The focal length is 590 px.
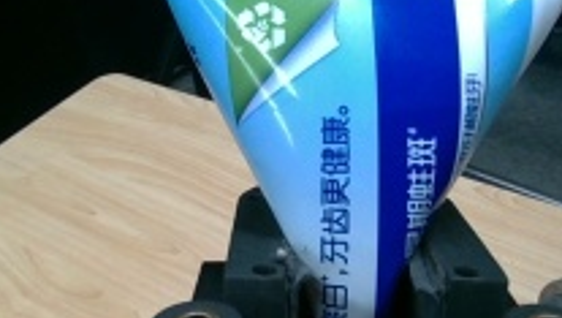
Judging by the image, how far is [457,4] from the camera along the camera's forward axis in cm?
7.3

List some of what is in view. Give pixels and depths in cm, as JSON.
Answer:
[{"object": "tube", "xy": [370, 115], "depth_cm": 7.5}]

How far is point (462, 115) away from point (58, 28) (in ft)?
4.111

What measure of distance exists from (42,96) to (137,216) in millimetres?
816

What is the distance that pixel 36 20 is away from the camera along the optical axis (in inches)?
45.72

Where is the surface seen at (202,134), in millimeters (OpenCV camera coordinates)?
(-76, -23, 576)

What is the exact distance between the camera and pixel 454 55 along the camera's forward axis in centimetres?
7.3

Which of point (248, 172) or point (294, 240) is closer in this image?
point (294, 240)

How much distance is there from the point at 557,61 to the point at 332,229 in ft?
5.900

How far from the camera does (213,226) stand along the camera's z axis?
474mm

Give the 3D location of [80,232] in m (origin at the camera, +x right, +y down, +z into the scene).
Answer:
(-0.168, 0.062, 0.493)

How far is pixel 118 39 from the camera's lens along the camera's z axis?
1356 mm

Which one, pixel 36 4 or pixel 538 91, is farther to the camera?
pixel 538 91

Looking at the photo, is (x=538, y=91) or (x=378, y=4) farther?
(x=538, y=91)

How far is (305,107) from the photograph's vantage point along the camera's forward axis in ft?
0.248

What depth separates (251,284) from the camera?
0.245 feet

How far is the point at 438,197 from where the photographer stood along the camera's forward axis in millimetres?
79

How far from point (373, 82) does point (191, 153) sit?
491 millimetres
